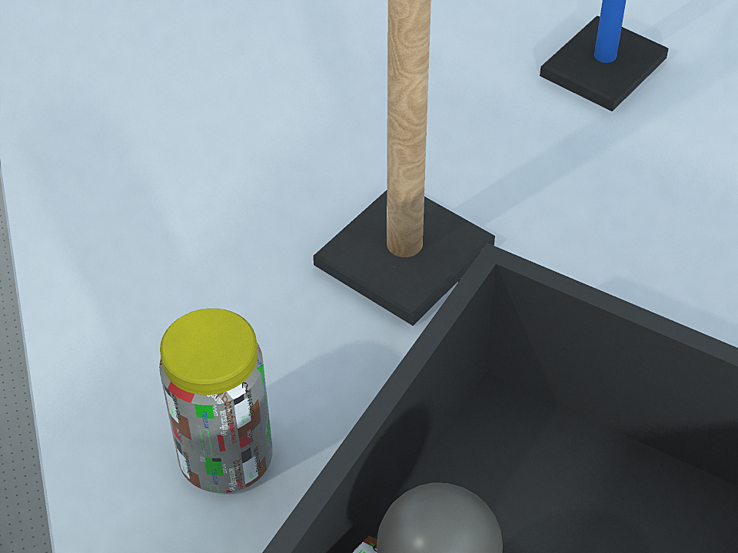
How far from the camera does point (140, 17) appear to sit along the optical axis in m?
1.242

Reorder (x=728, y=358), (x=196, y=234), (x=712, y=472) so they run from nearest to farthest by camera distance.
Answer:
(x=728, y=358) < (x=712, y=472) < (x=196, y=234)

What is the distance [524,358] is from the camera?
3.054 feet

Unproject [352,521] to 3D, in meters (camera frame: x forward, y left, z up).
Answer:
(0.820, 0.010, -0.150)

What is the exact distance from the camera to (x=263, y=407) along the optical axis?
0.862m

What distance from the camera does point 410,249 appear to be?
1.018 metres

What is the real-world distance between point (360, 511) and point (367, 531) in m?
0.036

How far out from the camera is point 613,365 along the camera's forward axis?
34.85 inches

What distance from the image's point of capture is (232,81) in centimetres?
118.2

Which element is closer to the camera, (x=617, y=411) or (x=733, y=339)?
(x=617, y=411)

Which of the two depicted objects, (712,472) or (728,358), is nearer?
(728,358)

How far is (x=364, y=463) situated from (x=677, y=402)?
22.2 cm

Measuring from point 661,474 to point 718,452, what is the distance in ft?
0.140

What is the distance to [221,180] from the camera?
1.101m

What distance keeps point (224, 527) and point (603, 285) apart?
0.346 m

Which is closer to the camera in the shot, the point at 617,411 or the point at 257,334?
the point at 617,411

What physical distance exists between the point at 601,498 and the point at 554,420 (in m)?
0.068

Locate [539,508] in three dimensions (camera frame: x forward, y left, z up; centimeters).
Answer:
(89.1, -11.3, -15.5)

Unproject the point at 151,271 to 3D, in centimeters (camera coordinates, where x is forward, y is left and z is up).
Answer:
(103.6, 16.8, 0.4)

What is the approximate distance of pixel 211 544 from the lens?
878 mm

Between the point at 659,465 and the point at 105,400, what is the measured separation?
391mm

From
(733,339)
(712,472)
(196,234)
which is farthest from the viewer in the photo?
(196,234)

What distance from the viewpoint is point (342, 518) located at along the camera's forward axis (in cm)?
79.9
